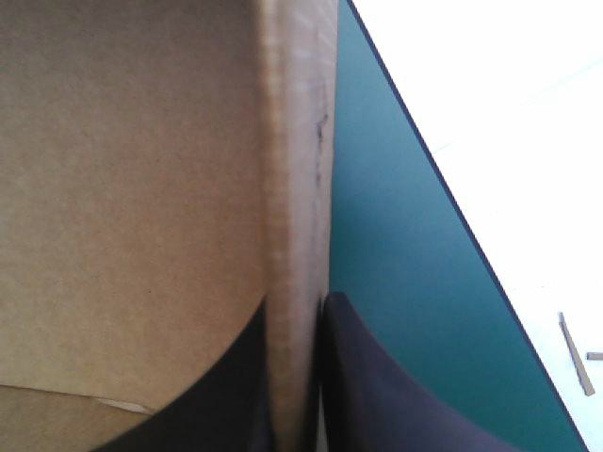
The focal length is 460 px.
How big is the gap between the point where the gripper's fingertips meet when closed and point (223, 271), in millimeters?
72

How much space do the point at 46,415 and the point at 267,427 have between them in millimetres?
188

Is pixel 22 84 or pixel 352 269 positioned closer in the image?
pixel 22 84

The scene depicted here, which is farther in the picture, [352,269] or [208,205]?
[352,269]

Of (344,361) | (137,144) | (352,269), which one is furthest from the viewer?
(352,269)

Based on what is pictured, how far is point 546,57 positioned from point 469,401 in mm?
190

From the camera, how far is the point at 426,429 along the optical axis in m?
0.065

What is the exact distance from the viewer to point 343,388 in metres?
0.080

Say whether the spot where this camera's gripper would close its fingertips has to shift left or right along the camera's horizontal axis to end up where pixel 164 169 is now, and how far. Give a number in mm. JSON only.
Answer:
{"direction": "left", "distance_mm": 55}

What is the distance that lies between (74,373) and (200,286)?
0.264 ft

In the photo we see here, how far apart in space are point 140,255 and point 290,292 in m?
0.127

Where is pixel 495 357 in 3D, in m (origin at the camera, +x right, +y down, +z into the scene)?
(0.100, 0.078, 0.240)

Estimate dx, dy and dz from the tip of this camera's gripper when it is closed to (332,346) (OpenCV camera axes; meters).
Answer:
(0.005, -0.003, -0.026)

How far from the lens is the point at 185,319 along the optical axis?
0.196 meters

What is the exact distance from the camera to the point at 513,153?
10.48 inches

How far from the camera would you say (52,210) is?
0.643 feet

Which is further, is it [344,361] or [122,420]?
[122,420]

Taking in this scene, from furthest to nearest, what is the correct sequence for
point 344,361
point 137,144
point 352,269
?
point 352,269 > point 137,144 > point 344,361

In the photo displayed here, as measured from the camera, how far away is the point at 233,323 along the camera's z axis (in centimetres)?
19.1

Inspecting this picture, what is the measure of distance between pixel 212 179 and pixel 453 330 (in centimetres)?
14.7

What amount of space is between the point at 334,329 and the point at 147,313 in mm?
126

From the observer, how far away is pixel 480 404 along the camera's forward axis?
0.792 ft

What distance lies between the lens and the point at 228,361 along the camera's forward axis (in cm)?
8.5

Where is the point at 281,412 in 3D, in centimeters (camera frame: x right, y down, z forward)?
(-0.3, 3.6, 8.1)

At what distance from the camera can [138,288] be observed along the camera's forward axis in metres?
0.198

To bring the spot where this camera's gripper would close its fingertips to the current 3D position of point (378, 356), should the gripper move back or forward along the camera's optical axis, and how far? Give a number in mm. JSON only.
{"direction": "back", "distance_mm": 34}

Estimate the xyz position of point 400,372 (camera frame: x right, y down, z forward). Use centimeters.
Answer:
(1.8, 3.0, 8.3)
